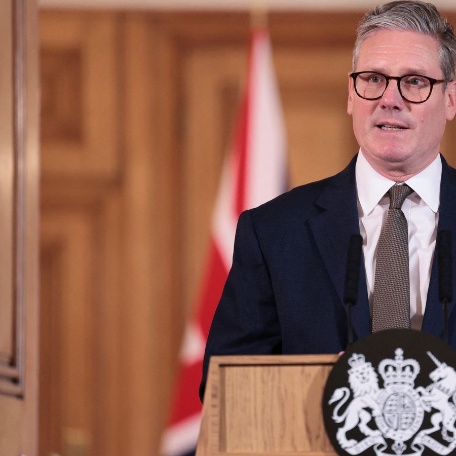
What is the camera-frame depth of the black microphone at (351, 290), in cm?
490.7
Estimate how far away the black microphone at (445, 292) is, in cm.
490.9
